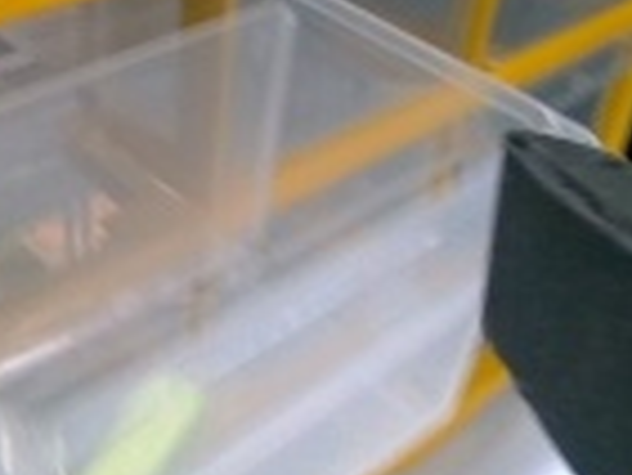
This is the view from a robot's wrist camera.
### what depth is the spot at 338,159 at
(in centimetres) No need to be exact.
Somewhere near 23 centimetres.

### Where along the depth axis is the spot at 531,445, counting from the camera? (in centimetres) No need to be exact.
It's about 52 centimetres away.

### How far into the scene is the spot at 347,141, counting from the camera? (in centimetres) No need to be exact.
The spot at 347,141 sits about 23 centimetres away.

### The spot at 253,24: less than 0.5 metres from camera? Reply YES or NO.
YES

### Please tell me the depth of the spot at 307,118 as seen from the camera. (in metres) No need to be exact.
It's 0.23 metres away.

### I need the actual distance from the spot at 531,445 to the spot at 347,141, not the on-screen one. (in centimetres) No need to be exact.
Close to 33 centimetres.

